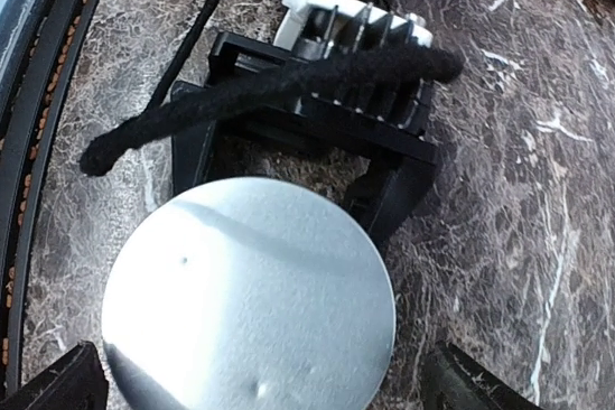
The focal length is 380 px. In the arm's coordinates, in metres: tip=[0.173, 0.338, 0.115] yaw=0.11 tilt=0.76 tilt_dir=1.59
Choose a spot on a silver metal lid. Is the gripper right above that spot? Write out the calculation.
Silver metal lid: pixel (249, 310)
Where the gripper would land: (263, 368)
Gap right in the image ≈ -0.003 m
Gap up in the image ≈ 0.016 m
Image right, in the arm's axes = (cos(yaw), sin(yaw)) = (cos(0.11), sin(0.11)) = (0.994, 0.110)
Image up, in the arm's axes = (-sin(yaw), cos(yaw)) = (-0.110, 0.994)
Move = gap right · image right + gap up · image up = -0.003 · (0.994, 0.110) + 0.016 · (-0.110, 0.994) = (-0.005, 0.016) m
Goal = tip + move = (0.173, 0.338) + (-0.005, 0.016) = (0.168, 0.354) m
Distance to move = √((-0.005)² + 0.016²) = 0.017 m
Lined up (within 0.02 m)? 0.017 < 0.02, so yes
